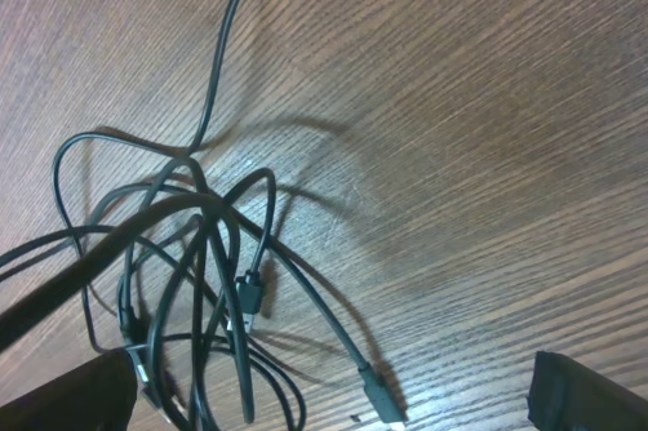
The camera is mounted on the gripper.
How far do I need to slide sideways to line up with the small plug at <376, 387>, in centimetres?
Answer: Right 1.8 cm.
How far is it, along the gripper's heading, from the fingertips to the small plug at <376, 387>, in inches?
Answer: 3.1 in.
